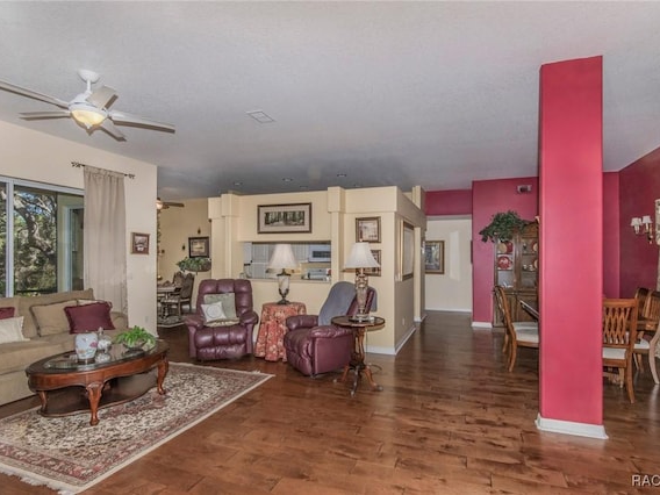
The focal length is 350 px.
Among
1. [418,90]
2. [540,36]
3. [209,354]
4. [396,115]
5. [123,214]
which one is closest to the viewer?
[540,36]

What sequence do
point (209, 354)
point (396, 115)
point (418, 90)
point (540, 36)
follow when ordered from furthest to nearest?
point (209, 354), point (396, 115), point (418, 90), point (540, 36)

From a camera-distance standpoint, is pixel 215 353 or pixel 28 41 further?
pixel 215 353

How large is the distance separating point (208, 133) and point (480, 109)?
127 inches

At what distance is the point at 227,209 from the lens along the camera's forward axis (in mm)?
6061

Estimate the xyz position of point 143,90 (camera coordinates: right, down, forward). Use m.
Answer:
(-1.72, -1.46, 3.31)

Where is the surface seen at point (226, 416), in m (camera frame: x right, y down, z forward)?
(-0.90, 1.48, 3.09)

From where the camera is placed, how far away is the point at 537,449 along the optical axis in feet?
8.08

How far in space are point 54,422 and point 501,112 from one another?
5.09 metres

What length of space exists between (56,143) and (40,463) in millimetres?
4026

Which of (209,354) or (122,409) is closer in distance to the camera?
(122,409)

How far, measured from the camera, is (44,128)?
14.5 feet

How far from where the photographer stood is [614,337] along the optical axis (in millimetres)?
3255

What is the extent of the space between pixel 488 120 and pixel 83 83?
4028 millimetres

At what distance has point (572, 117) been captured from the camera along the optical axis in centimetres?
264

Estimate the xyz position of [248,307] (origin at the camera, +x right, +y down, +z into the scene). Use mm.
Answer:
(-1234, 911, 5356)

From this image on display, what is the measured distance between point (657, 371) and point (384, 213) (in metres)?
3.97

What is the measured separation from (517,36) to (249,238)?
191 inches

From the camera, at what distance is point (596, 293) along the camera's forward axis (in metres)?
2.57

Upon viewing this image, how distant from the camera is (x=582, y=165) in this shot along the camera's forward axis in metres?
2.60

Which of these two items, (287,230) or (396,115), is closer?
(396,115)

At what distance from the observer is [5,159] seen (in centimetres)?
425

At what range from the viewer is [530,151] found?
496 cm
